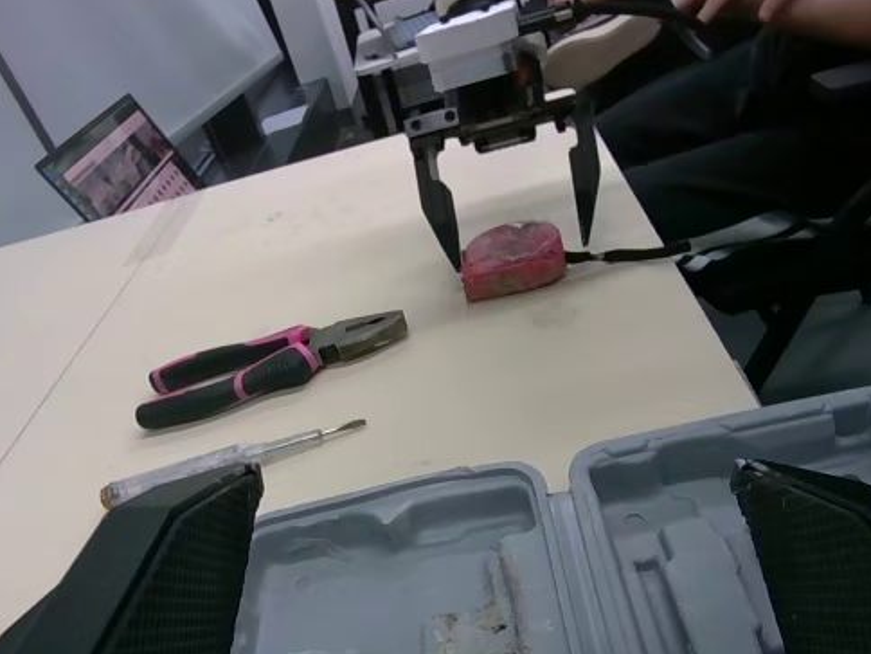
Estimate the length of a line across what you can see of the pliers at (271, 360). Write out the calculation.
Actual size ≈ 15.4 cm
Endpoints: (139, 405), (404, 317)
Size in pixels = √((404 − 139)² + (405 − 317)²) = 279 px
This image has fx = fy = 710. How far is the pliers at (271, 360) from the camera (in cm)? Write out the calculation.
Distance from the camera = focal length × actual size ÷ size in pixels = 710 × 15.4 ÷ 279 = 39.2 cm
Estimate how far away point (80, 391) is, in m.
0.454
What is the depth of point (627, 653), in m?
0.198
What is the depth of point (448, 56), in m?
0.341
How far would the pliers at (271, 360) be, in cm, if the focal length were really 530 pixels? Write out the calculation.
Distance from the camera = focal length × actual size ÷ size in pixels = 530 × 15.4 ÷ 279 = 29.3 cm
